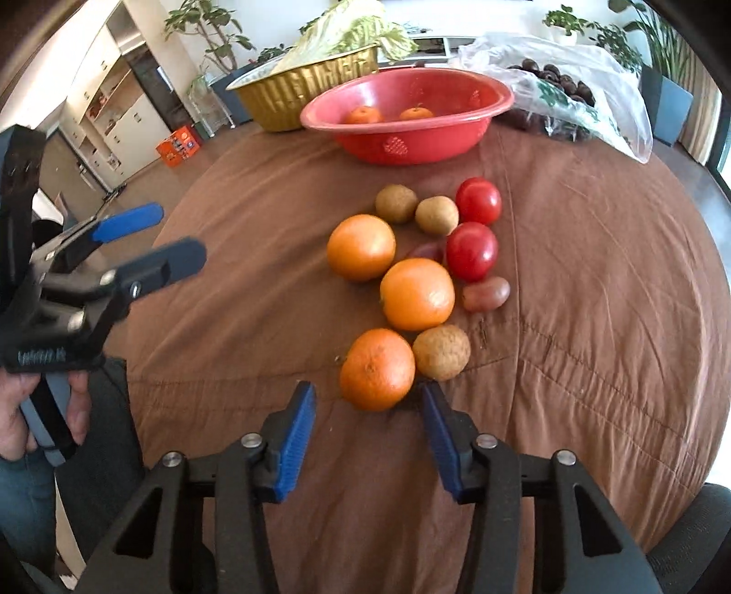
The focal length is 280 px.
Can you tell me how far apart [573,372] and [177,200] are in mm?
2165

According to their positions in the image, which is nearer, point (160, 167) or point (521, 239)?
point (521, 239)

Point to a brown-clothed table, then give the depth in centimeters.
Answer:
(594, 256), 13.4 centimeters

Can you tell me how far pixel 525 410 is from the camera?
109 mm

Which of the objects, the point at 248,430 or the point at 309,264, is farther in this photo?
the point at 309,264

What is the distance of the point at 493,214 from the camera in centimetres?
15.1

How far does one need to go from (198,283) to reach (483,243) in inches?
8.57

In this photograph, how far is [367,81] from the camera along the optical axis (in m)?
0.235

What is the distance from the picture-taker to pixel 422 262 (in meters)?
0.128

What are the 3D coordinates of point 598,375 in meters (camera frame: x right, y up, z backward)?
(0.118, -0.030, -0.104)

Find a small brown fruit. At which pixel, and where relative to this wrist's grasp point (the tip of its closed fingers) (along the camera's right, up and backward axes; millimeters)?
(441,353), offset (30, 21, 16)

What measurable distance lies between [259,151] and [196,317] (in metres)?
0.262

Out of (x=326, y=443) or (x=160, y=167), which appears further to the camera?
(x=160, y=167)

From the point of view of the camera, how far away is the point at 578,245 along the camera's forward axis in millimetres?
141

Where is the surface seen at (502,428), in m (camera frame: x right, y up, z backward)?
(0.061, -0.050, -0.108)

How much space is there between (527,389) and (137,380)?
282mm

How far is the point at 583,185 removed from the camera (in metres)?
0.163

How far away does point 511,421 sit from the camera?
0.355 feet

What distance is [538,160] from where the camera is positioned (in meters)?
0.186
